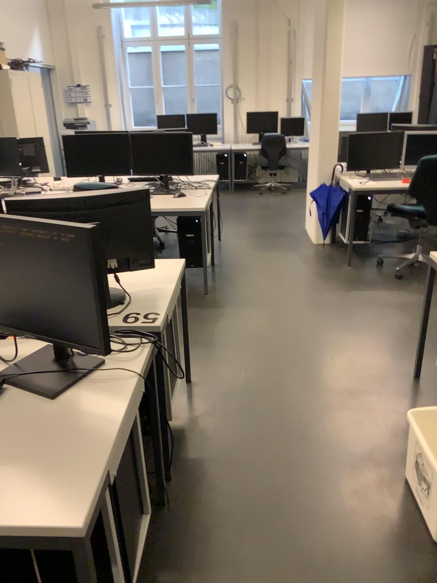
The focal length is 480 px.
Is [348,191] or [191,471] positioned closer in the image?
[191,471]

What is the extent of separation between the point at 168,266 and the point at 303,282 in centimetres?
204

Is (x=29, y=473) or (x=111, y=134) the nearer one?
(x=29, y=473)

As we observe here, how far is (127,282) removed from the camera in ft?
7.09

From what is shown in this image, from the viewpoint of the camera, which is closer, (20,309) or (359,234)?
(20,309)

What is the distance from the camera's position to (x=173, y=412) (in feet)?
8.19

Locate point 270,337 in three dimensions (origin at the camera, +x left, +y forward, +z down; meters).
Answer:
(-0.36, 3.23, 0.35)

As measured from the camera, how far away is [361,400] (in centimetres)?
252

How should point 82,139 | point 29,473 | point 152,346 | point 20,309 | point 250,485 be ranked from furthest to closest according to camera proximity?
point 82,139 → point 250,485 → point 152,346 → point 20,309 → point 29,473

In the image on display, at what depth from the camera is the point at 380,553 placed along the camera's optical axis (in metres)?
1.68

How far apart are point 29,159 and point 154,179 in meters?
1.14

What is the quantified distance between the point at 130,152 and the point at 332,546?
11.4ft

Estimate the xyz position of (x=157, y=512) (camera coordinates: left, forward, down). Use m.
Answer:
(0.24, 1.88, 0.89)

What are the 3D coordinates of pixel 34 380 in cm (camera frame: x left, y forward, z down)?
(55, 144, 28)

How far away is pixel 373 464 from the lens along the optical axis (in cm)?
208

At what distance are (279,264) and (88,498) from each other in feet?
12.5

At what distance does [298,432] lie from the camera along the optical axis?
2301 millimetres

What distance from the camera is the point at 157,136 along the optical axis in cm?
422

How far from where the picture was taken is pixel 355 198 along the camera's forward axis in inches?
183

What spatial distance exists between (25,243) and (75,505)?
0.70 meters

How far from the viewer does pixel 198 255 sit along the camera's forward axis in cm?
412

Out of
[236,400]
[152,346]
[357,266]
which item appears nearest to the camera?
[152,346]

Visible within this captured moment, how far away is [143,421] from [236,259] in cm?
317
